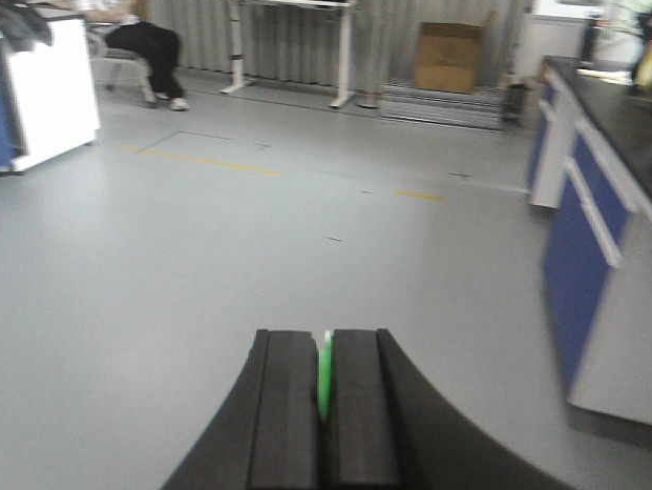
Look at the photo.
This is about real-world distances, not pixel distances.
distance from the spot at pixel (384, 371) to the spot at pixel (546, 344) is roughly 6.1 ft
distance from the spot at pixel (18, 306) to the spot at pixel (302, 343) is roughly 6.4 ft
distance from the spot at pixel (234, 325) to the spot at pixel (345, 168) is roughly 5.4 ft
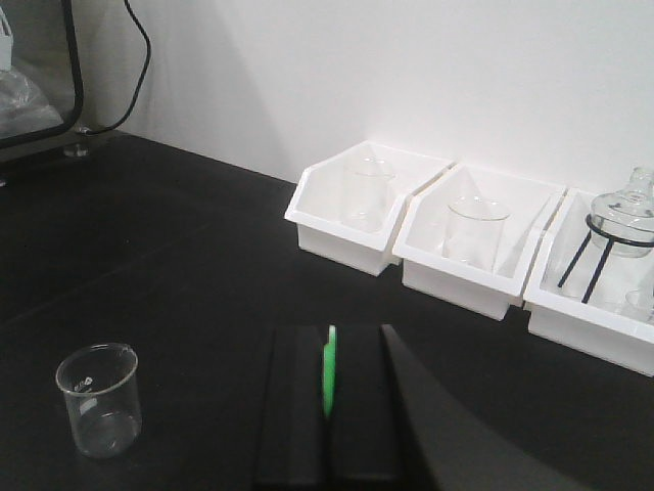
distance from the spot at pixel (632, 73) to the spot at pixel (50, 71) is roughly 3.0 ft
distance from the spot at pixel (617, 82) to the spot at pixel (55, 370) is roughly 2.3 ft
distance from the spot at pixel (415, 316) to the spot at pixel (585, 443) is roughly 0.7 ft
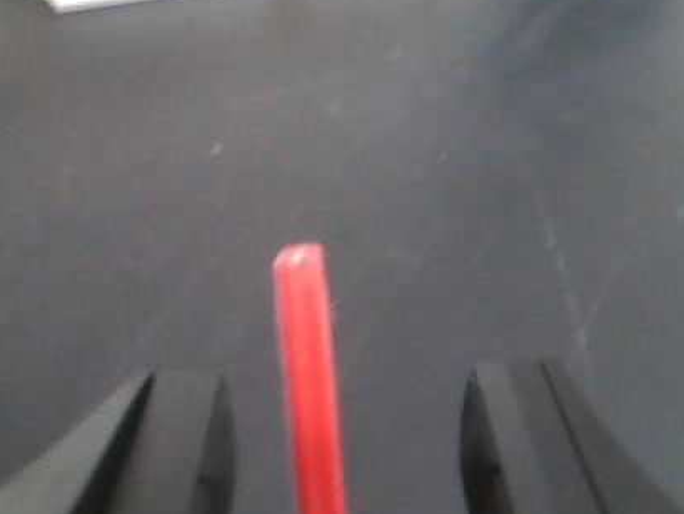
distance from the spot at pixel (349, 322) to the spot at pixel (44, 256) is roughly 0.3 ft
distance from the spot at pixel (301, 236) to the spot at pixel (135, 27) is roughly 0.6 ft
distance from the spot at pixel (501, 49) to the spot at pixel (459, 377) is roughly 0.8 ft
